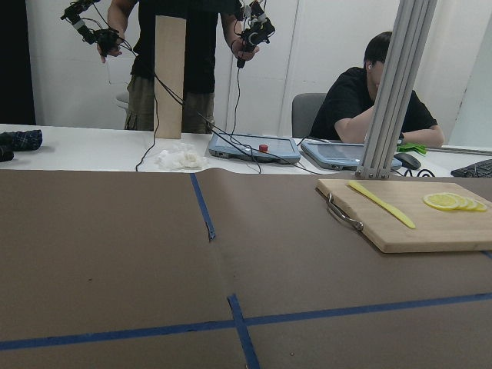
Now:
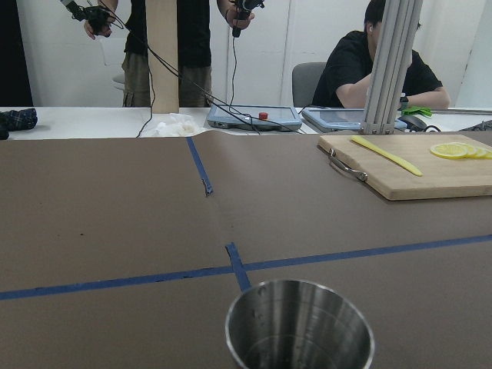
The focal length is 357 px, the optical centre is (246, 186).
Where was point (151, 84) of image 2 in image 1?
[156, 111]
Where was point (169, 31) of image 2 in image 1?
[177, 61]
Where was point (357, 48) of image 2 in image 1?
[356, 85]
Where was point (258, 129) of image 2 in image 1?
[258, 161]
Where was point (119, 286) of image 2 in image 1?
[127, 338]
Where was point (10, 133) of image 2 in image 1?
[15, 153]
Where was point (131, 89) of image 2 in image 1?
[135, 111]
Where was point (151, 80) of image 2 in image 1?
[156, 107]
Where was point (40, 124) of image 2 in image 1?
[44, 144]
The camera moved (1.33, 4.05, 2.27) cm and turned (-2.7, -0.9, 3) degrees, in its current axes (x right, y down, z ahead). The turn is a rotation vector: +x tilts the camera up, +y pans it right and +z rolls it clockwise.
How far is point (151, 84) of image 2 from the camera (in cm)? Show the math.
In image 1: (156, 111)
Lens distortion: small
Without the rotation = (156, 111) rotated by (2.7, 0.9, -3) degrees = (157, 98)
Parallax in y = 98 - 84 = 14 px
Pixels from centre = 98 - 186 = -88 px
Depth = (focal length · move down - pixels from centre · move ahead) / parallax = (357 · 4.05 - (-88) · 2.27) / 14 = (1445.85 - (-199.76)) / 14 = 1645.61 / 14 = 117.5 cm
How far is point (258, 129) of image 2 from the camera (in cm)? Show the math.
In image 1: (258, 161)
Lens distortion: small
Without the rotation = (258, 161) rotated by (2.7, 0.9, -3) degrees = (262, 143)
Parallax in y = 143 - 129 = 14 px
Pixels from centre = 143 - 186 = -43 px
Depth = (focal length · move down - pixels from centre · move ahead) / parallax = (357 · 4.05 - (-43) · 2.27) / 14 = (1445.85 - (-97.61)) / 14 = 1543.46 / 14 = 110.2 cm
